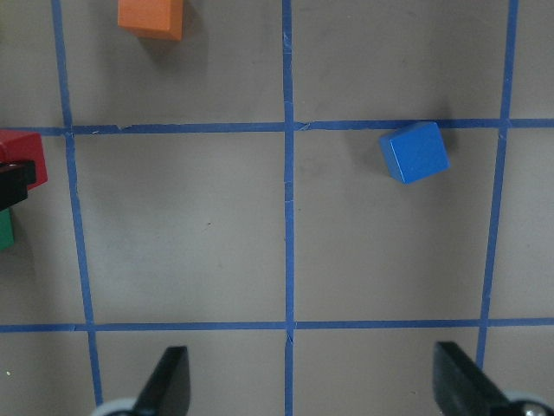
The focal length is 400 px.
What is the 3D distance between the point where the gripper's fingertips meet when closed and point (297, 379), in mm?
377

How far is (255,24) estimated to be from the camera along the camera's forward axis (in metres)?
0.420

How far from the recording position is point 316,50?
425mm

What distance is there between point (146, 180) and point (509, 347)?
480 mm

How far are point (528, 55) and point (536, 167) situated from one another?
0.122 metres

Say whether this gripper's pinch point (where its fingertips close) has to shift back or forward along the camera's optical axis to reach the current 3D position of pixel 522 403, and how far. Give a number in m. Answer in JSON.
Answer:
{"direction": "back", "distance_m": 0.055}

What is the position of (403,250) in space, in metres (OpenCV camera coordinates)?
(0.147, 0.047, 0.469)

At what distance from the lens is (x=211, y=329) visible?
0.490m

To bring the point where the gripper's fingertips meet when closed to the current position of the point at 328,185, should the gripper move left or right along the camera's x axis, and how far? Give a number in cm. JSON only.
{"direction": "right", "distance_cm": 4.5}

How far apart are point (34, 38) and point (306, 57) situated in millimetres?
291

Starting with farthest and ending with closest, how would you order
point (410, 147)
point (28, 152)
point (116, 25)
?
point (116, 25) > point (410, 147) > point (28, 152)

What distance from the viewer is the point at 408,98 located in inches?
17.10

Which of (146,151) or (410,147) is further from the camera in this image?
(146,151)

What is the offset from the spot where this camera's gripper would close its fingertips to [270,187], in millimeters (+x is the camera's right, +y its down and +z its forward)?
(-21, -82, 294)

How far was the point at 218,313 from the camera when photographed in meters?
0.486

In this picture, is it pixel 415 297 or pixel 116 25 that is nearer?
pixel 116 25

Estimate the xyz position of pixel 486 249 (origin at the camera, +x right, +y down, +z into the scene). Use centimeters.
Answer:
(24.3, 4.6, 46.8)

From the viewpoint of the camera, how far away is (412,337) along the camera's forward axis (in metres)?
0.492

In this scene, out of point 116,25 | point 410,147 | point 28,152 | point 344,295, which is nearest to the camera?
point 28,152

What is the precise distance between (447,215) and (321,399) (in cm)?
27.7

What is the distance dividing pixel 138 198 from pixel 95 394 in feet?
0.854

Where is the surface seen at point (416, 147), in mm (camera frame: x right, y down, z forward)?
(136, -60, 394)

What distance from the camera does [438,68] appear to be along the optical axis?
0.428m

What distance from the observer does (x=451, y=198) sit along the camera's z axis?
456 mm

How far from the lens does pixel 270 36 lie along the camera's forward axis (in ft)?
1.385

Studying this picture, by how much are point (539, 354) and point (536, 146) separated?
0.259 m
